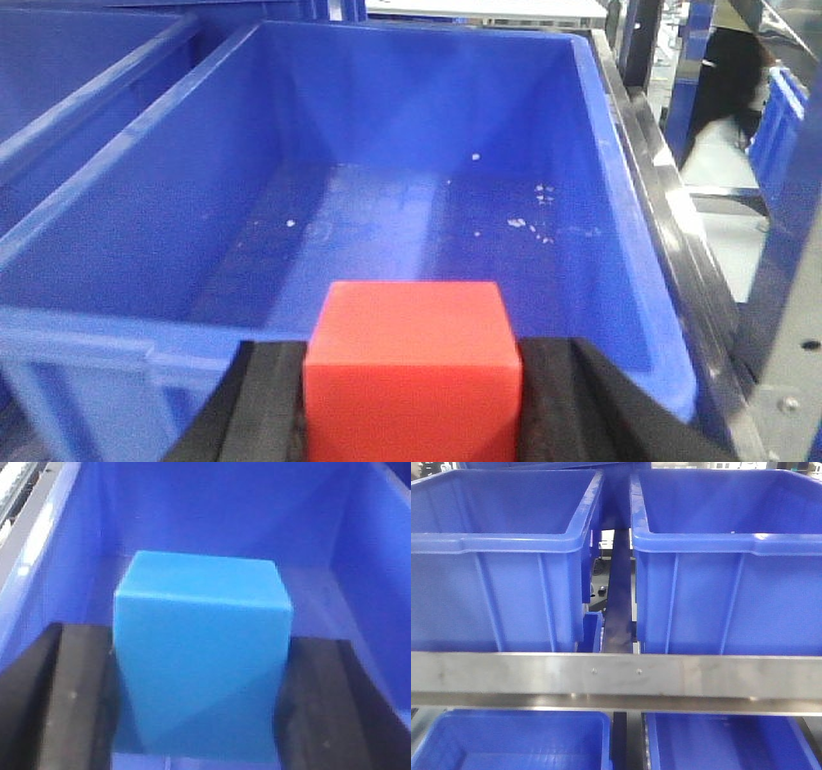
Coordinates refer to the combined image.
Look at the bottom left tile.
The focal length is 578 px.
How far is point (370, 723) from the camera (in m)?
0.089
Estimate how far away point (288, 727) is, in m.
0.099
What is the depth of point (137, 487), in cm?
72.2
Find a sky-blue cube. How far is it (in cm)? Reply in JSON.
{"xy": [201, 646], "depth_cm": 11.1}
